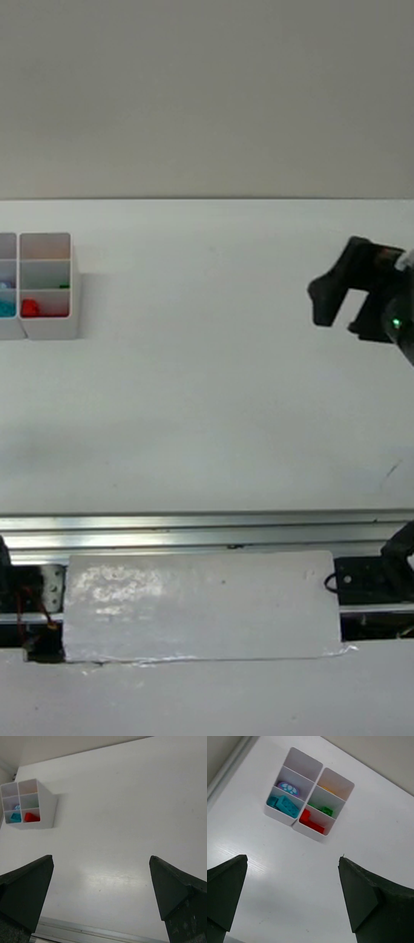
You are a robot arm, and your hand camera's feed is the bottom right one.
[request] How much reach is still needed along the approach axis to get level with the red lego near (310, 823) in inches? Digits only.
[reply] 11.1
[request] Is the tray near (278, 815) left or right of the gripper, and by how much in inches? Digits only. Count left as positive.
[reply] +2.1
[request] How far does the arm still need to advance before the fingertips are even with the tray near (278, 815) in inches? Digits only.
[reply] 10.5
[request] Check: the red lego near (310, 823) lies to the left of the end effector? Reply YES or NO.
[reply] NO
